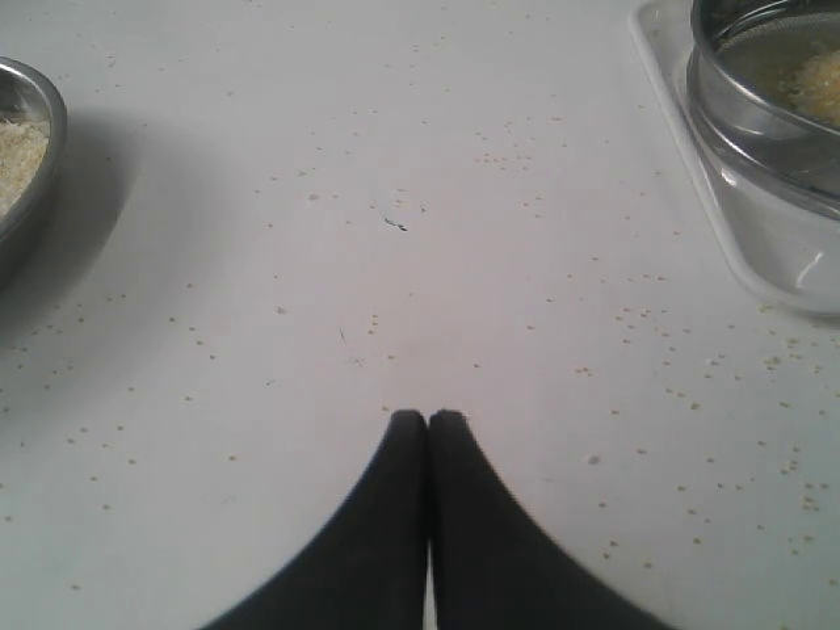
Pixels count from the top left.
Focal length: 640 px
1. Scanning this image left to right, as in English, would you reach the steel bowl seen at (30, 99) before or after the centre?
before
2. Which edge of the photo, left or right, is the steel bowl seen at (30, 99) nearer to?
left
